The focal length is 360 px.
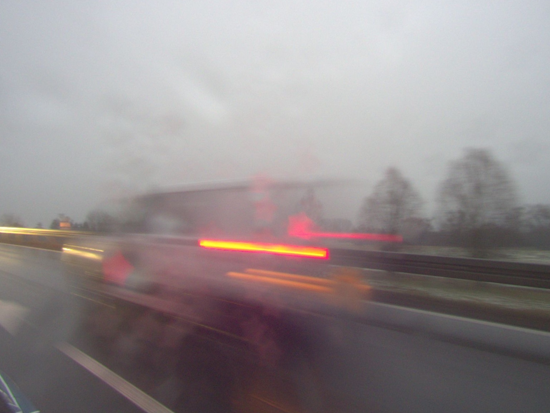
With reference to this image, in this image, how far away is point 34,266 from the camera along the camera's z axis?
33.3 feet

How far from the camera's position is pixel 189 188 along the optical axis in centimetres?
416

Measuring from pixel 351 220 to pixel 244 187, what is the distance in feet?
4.16

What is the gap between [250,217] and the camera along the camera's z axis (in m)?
3.30

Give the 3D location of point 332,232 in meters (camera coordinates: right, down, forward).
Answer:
(0.45, 0.20, 2.77)

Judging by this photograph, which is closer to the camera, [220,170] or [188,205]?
[220,170]

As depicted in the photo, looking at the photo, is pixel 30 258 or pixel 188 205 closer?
pixel 188 205

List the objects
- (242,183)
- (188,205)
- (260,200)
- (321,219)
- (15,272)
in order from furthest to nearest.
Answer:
1. (15,272)
2. (188,205)
3. (242,183)
4. (260,200)
5. (321,219)

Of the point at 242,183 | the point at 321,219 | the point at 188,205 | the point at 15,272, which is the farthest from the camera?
the point at 15,272

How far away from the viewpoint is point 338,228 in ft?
8.99

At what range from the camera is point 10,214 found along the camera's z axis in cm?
4500

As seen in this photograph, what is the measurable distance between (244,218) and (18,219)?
52371 mm

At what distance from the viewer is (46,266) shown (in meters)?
10.2

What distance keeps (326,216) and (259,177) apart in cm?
91

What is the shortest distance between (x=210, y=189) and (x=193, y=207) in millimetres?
283

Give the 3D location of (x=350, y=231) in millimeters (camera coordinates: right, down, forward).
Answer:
(578, 188, 2724)

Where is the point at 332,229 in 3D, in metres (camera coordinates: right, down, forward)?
(0.45, 0.18, 2.77)

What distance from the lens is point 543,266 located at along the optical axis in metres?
4.34

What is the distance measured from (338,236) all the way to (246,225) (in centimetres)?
101

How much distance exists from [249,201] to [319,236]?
0.90 metres

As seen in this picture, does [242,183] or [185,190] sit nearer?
[242,183]

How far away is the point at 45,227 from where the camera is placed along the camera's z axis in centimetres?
1449

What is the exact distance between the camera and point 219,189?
3782mm
